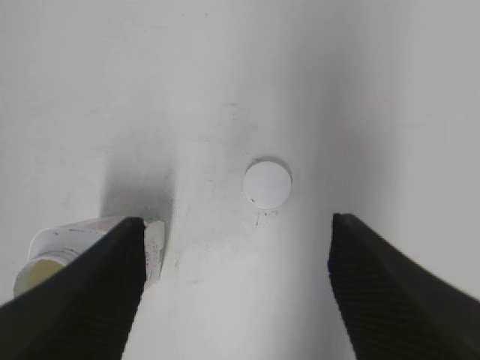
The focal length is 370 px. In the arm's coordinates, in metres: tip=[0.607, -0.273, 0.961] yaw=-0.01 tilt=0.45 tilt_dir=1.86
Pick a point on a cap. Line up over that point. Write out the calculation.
Cap: at (268, 184)
Spot straight below the gripper: (265, 197)
Error right in the picture ≈ 0.002 m
Error up in the picture ≈ 0.010 m
Picture right, in the arm's axes = (cos(yaw), sin(yaw)) = (cos(-0.01), sin(-0.01)) = (1.000, -0.010)
Picture up, in the arm's axes = (-sin(yaw), cos(yaw)) = (0.010, 1.000)
Move = error right × picture right + error up × picture up = 0.002 × (1.000, -0.010) + 0.010 × (0.010, 1.000) = (0.002, 0.010) m
Target = tip + move = (0.607, -0.273) + (0.002, 0.010) = (0.609, -0.263) m
Distance to move = √(0.002² + 0.010²) = 0.010 m
Lined up to begin with (within 0.02 m)? 0.010 < 0.02, so yes
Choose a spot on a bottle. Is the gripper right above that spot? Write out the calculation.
Bottle: at (56, 251)
Spot straight below the gripper: (265, 197)
Error right in the picture ≈ -0.109 m
Error up in the picture ≈ -0.021 m
Picture right, in the arm's axes = (cos(yaw), sin(yaw)) = (cos(-0.01), sin(-0.01)) = (1.000, -0.010)
Picture up, in the arm's axes = (-sin(yaw), cos(yaw)) = (0.010, 1.000)
Move = error right × picture right + error up × picture up = -0.109 × (1.000, -0.010) + (-0.021) × (0.010, 1.000) = (-0.109, -0.020) m
Target = tip + move = (0.607, -0.273) + (-0.109, -0.020) = (0.498, -0.293) m
Distance to move = √((-0.109)² + (-0.020)²) = 0.111 m
Lined up (within 0.02 m)? 0.111 ≥ 0.02, so no
